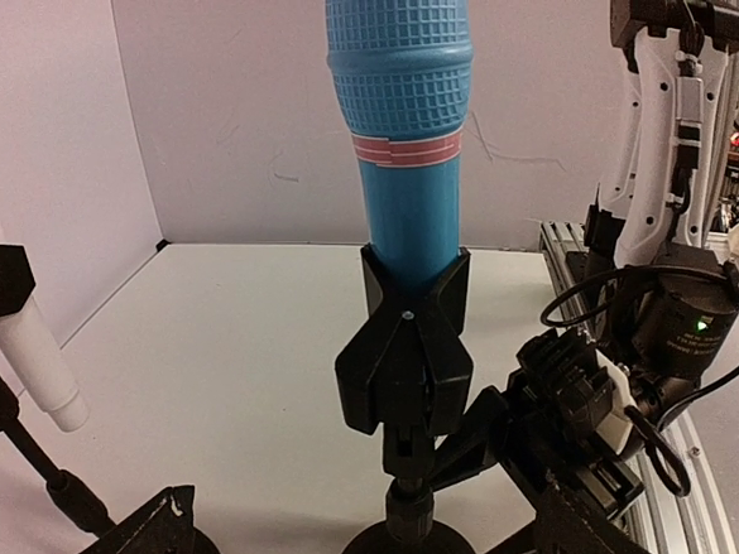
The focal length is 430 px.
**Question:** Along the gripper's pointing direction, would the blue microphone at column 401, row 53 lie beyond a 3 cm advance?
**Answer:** yes

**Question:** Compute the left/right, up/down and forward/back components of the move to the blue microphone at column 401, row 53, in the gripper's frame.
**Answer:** right: 1.0 cm, up: 10.3 cm, forward: 6.2 cm

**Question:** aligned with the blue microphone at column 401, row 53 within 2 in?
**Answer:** no

